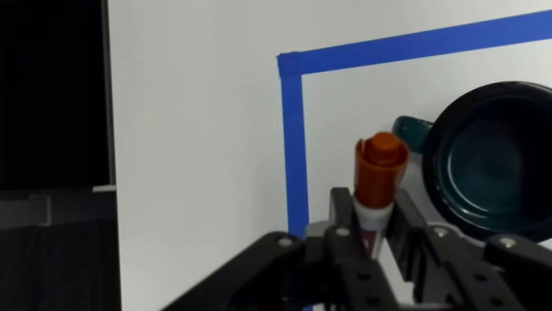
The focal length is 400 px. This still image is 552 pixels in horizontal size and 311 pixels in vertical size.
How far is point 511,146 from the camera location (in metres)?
0.312

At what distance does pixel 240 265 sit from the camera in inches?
4.24

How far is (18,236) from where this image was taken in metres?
1.702

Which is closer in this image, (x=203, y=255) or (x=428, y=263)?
(x=428, y=263)

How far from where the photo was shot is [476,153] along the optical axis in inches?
12.77

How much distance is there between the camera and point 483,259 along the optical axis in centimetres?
11.9

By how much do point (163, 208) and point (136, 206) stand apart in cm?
4.1

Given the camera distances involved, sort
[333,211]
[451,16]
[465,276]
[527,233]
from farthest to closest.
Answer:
1. [451,16]
2. [527,233]
3. [333,211]
4. [465,276]

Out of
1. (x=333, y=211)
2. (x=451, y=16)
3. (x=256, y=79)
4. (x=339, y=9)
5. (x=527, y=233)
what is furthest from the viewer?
(x=256, y=79)

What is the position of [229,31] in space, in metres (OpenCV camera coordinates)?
(-0.050, -0.134, 0.444)

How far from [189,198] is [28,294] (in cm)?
158.2

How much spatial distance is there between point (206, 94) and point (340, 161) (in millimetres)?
172

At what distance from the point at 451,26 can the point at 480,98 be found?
0.122 metres

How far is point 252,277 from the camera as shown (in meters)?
0.102

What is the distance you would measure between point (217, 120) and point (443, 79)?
234 mm

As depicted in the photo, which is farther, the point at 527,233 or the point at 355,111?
the point at 355,111

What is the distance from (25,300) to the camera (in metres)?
1.655

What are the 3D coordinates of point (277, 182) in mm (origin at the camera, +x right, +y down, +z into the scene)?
(2, 28, 413)

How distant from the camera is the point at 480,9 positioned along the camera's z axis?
33.9 centimetres

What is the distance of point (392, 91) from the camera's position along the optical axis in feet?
1.202

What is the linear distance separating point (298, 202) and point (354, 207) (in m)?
0.252

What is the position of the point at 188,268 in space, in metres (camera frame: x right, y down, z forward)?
(-0.100, 0.129, 0.459)

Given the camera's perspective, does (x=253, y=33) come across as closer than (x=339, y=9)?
No
